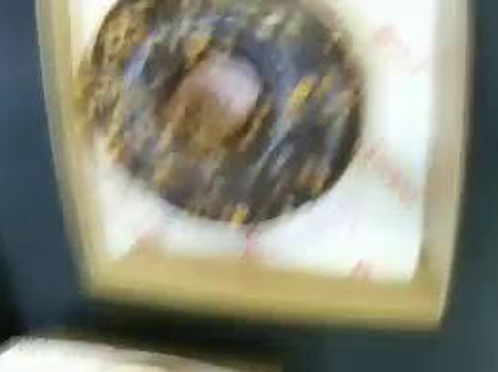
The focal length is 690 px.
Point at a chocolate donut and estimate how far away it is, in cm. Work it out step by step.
Location: (222, 115)
Opposite edges: (112, 9), (344, 172)
Span in the image = √((344 - 112)² + (172 - 9)²) = 284 px
Physical span ≈ 9.2 cm
Depth = focal length × physical span / span in the image = 690 × 9.2 / 284 = 22.4 cm
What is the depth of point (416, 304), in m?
0.258
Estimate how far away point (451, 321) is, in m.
0.268
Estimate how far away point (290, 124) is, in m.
0.214
